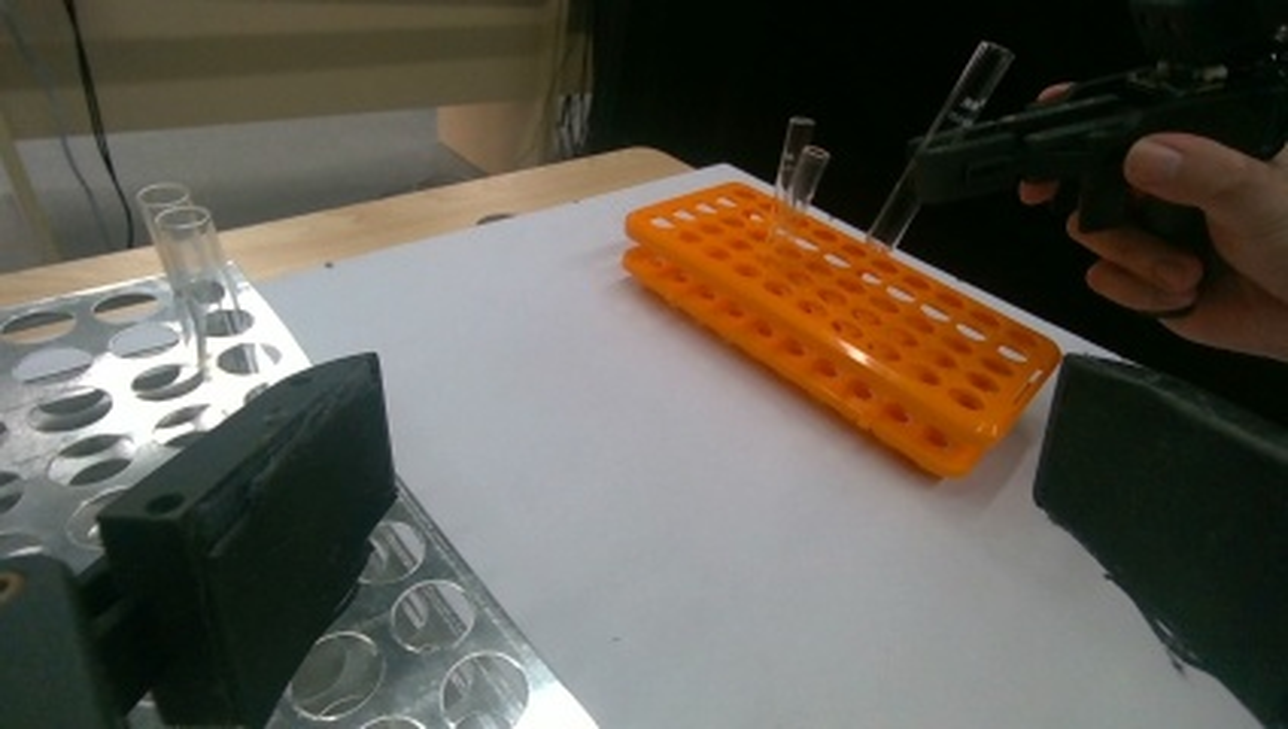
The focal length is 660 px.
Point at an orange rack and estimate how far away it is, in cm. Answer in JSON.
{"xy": [900, 353], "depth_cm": 33.9}
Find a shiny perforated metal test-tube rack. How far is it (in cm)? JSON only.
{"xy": [423, 660], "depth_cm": 15.0}
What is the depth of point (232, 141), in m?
2.02
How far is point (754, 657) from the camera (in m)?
0.24
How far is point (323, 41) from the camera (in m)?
1.39
